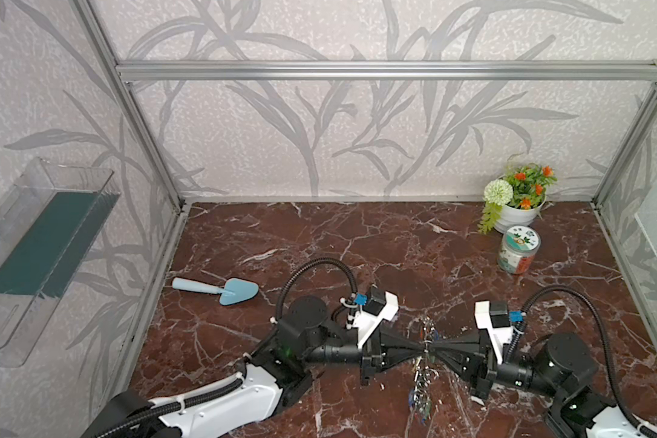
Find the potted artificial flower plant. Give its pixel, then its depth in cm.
(516, 198), 106.2 cm
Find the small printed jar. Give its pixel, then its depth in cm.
(519, 244), 103.5 cm
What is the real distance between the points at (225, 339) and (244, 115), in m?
0.529
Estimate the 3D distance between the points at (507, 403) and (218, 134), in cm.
91.1
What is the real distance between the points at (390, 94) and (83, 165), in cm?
66.9
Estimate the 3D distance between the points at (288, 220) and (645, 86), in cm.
92.3
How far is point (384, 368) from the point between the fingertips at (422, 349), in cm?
6.7
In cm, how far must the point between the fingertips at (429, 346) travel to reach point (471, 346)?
6.9
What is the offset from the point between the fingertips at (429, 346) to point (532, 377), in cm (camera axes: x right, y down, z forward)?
14.7, 3.3, -4.8
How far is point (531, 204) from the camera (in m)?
1.064
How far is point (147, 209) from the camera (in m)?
1.150
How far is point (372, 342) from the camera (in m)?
0.674
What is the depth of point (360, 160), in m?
1.189
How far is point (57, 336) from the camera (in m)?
0.817
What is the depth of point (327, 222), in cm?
119.4
